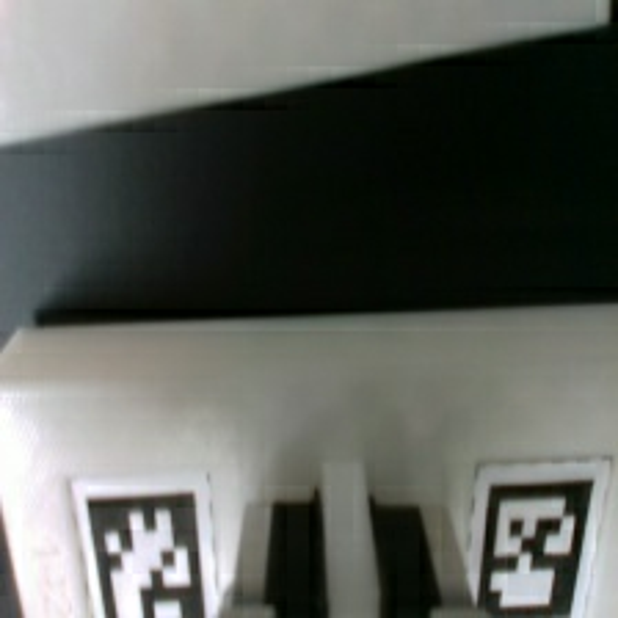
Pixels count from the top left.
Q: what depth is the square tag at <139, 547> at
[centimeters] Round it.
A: The camera is 8 centimeters from the square tag at <139, 547>.
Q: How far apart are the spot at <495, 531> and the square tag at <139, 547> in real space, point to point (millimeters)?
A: Somewhere around 62 millimeters.
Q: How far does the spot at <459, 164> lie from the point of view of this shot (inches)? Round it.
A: The depth is 3 inches.
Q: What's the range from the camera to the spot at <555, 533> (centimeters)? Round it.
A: Depth: 8 centimeters.
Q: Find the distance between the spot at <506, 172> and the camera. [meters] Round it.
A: Roughly 0.08 meters from the viewpoint.
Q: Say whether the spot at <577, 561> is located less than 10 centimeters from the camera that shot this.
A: Yes
